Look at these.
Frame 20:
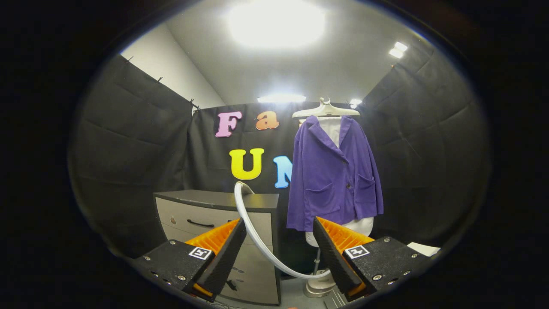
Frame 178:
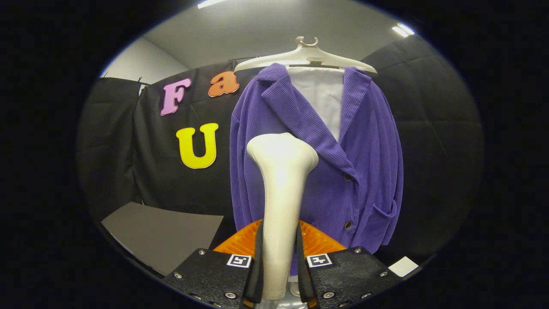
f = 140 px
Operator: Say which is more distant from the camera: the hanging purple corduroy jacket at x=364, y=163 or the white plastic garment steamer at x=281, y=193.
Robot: the hanging purple corduroy jacket
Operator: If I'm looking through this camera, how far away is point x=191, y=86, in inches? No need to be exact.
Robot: 29 inches
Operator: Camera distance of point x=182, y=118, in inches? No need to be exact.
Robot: 30 inches
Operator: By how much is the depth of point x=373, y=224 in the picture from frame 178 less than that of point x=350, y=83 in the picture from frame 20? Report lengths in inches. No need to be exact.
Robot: 82 inches
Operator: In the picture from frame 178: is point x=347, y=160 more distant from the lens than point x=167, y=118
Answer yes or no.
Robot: no
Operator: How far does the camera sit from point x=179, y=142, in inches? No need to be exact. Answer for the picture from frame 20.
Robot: 43 inches
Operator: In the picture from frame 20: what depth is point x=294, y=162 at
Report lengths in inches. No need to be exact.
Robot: 26 inches
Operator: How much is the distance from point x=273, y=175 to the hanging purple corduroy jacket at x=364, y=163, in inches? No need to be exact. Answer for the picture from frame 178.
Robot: 8 inches
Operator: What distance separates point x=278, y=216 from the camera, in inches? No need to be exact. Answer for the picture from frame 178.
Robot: 5 inches
